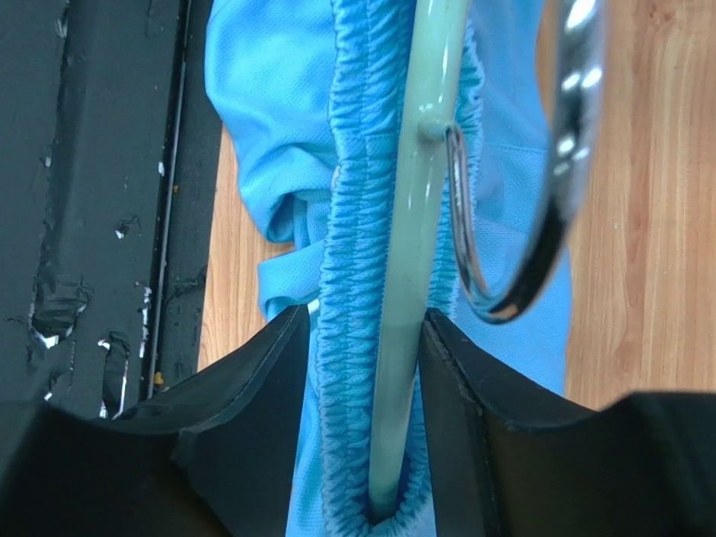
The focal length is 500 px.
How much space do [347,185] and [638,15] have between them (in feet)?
0.981

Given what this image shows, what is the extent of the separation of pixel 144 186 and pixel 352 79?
0.632ft

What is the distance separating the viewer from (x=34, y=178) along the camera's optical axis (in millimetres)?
277

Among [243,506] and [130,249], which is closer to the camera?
[243,506]

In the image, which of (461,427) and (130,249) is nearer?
(461,427)

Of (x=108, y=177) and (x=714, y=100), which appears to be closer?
(x=108, y=177)

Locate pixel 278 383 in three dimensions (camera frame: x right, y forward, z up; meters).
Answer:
(-0.017, 0.108, -0.025)

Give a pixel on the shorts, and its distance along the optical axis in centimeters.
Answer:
(273, 82), 27.9 centimeters

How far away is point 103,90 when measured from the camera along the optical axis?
11.22 inches

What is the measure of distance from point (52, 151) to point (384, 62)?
231 mm

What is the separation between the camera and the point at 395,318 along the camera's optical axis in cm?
13.9

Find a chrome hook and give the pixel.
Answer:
(567, 140)

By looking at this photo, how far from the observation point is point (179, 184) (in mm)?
294

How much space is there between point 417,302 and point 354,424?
1.62 inches

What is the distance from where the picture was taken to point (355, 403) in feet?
0.475

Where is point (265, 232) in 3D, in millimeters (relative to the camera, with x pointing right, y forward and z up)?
(-50, 269, 20)

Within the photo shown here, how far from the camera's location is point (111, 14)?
287mm

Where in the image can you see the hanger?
(417, 198)

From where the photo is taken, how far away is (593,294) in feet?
1.018

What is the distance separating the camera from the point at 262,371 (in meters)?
0.097
